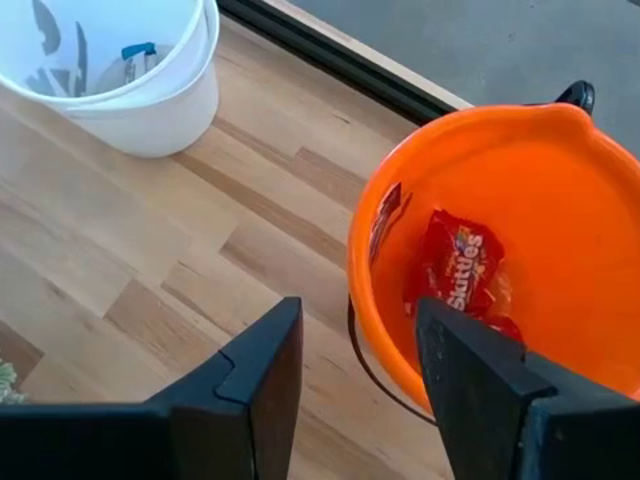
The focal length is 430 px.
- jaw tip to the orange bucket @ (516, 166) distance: 18.9 centimeters
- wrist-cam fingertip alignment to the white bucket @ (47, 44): left: 22.0 centimeters; up: 8.0 centimeters
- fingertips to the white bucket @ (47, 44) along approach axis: 25.6 centimeters
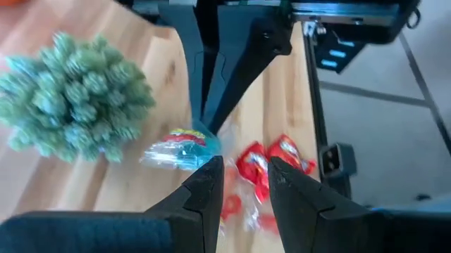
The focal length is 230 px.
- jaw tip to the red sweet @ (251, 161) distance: 22.8 centimeters
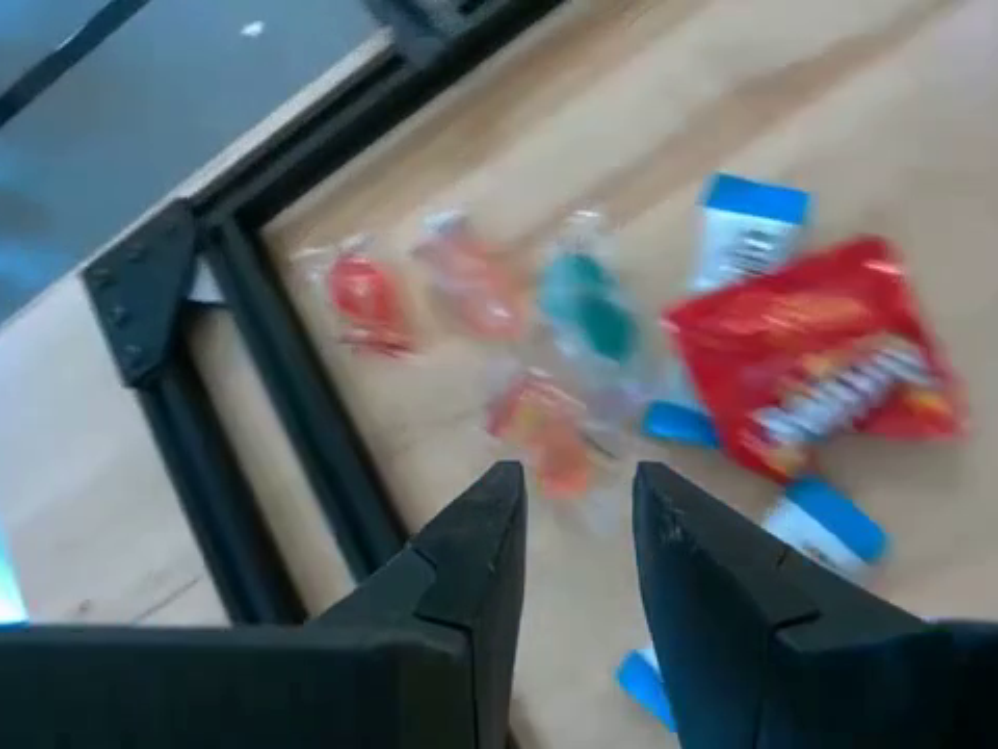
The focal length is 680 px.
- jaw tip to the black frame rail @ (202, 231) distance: 24.5 centimeters
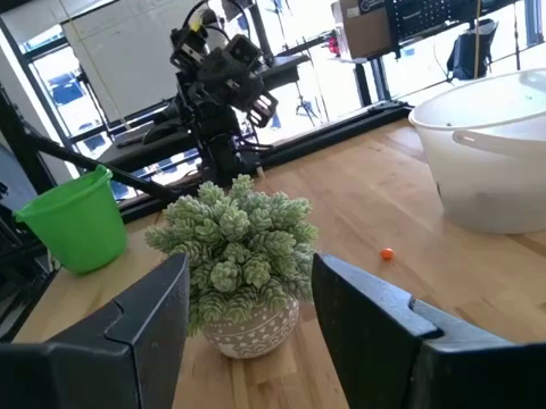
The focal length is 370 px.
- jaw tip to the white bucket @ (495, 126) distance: 28.8 centimeters
